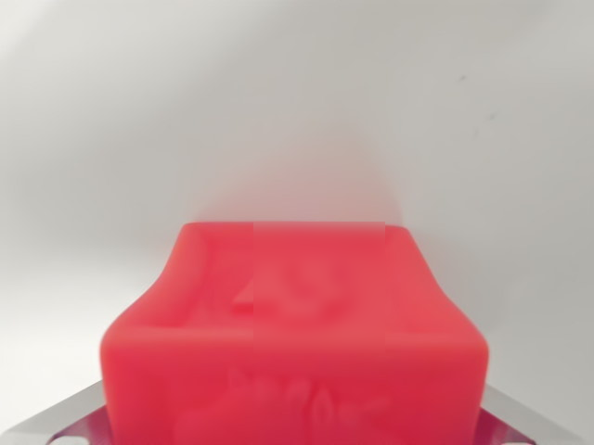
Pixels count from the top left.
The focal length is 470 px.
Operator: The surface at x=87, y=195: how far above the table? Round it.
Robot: 0 centimetres
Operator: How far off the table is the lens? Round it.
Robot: 11 centimetres
